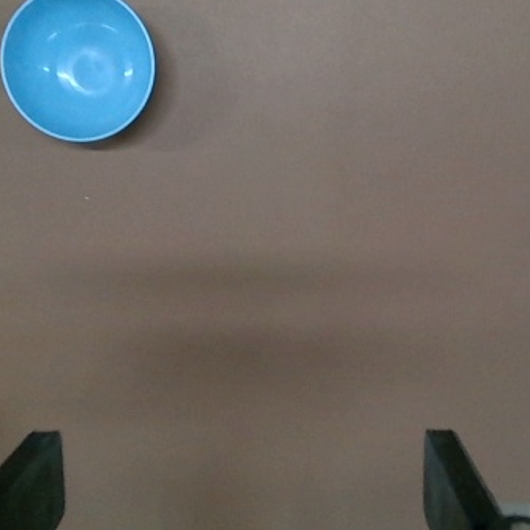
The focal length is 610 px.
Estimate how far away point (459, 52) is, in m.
0.588
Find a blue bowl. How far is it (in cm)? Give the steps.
Pixel: (78, 63)
Opposite edges: (0, 63), (153, 63)
Size in pixels = 153 − 0 = 153 px
Real size ≈ 13.2 cm
Distance from the camera = focal length × real size / size in pixels = 610 × 13.2 / 153 = 52.6 cm
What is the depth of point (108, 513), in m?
0.647
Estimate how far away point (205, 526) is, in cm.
65.2
